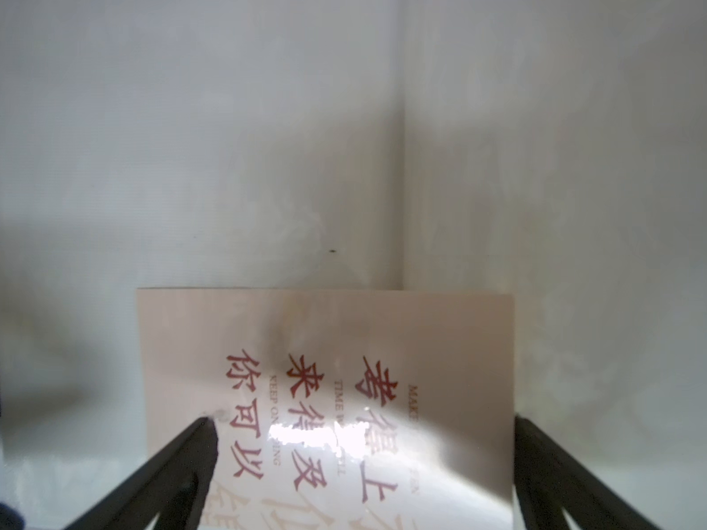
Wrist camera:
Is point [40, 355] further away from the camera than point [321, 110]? yes
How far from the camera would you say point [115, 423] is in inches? It's about 5 inches away.
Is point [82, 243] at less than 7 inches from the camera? yes
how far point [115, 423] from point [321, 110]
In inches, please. It's about 6 inches.
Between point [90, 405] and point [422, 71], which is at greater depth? Point [90, 405].
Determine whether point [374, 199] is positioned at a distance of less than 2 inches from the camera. no
